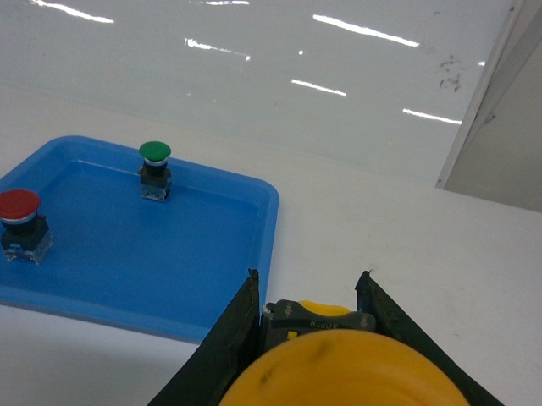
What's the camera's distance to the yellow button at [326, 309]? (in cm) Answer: Its depth is about 8.9 cm.
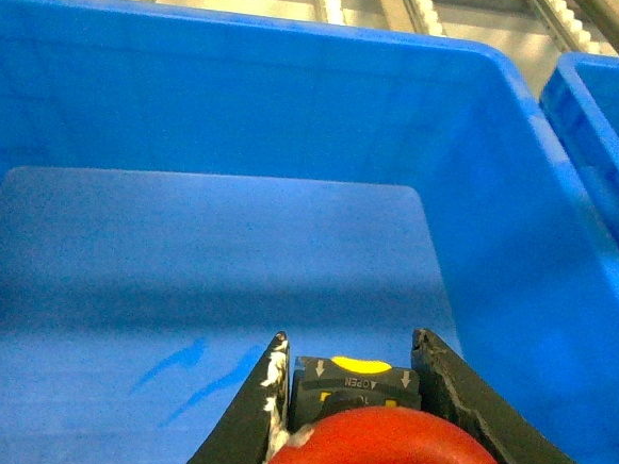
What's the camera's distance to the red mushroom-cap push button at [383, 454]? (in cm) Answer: Its depth is about 5.8 cm.
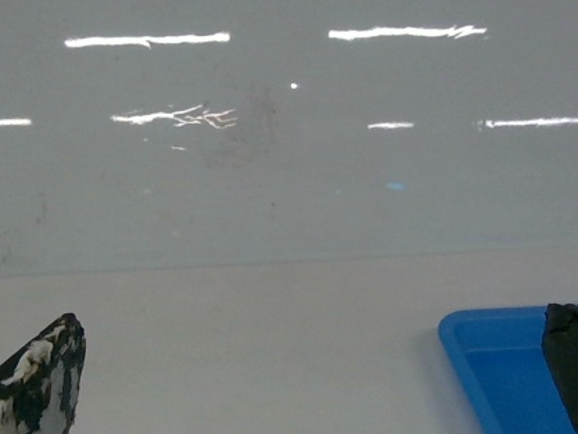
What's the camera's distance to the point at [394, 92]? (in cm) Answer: Its depth is about 63.8 cm.
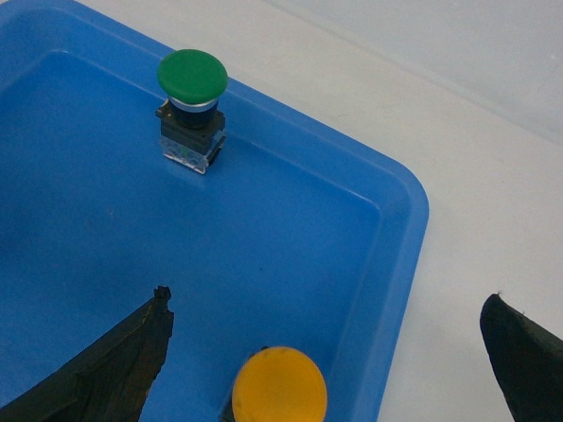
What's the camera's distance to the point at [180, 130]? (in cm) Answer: Its depth is about 23.6 cm.
